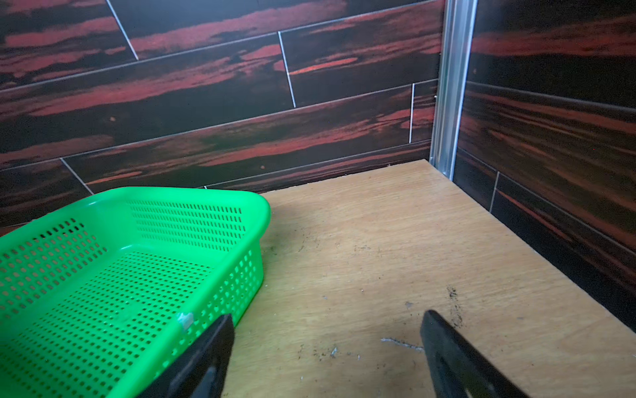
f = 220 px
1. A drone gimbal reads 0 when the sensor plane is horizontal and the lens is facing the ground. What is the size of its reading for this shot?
~59 deg
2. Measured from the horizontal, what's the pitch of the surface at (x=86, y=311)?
~3 deg
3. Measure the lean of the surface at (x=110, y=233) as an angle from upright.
~12 deg
